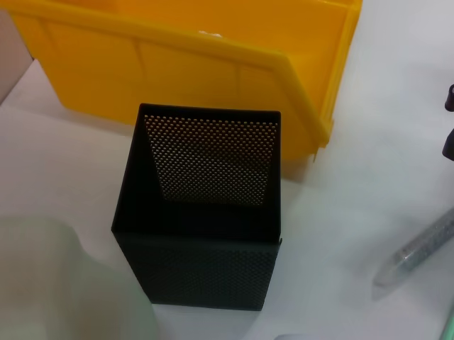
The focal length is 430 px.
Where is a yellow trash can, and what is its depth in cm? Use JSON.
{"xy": [112, 56], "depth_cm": 27.9}
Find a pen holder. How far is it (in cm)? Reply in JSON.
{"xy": [196, 227], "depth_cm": 30.0}
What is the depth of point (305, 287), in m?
0.285
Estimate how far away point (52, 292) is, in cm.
26.0
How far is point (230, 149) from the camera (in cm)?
24.7
